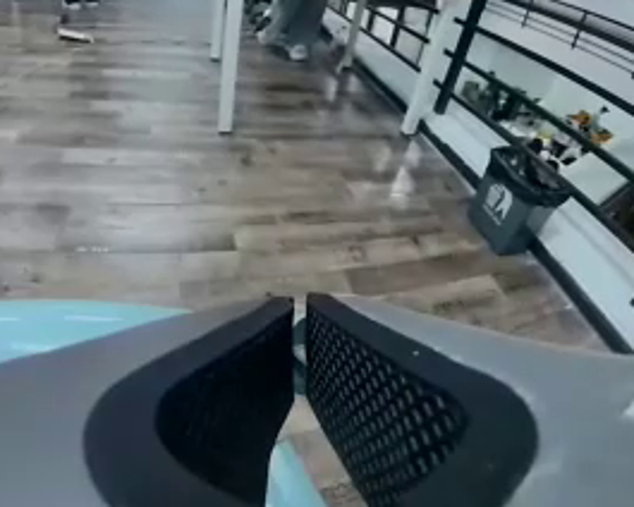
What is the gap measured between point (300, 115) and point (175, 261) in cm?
101.2

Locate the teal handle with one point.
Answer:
(32, 333)

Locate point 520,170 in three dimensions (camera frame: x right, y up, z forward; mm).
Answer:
(736, 253, 1201)

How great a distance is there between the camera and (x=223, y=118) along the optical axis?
4.424 feet

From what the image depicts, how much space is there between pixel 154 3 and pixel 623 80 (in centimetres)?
723.7

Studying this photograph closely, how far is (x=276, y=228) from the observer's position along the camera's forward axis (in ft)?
3.710

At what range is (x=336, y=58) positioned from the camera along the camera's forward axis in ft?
7.780

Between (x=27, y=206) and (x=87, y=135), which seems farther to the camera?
(x=87, y=135)

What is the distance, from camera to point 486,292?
3.674 feet

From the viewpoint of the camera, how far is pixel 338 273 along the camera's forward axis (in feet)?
3.498

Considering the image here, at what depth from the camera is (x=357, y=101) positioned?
1.903 metres

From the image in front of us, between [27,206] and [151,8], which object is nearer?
[27,206]

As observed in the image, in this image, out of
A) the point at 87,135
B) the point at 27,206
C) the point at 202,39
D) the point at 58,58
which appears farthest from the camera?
the point at 202,39

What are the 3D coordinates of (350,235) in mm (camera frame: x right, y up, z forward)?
(106, 54, 1173)

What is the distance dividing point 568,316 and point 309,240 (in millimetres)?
868

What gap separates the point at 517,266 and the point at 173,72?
187.2 centimetres

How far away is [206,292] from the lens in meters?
0.929

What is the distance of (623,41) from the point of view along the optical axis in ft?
2.765
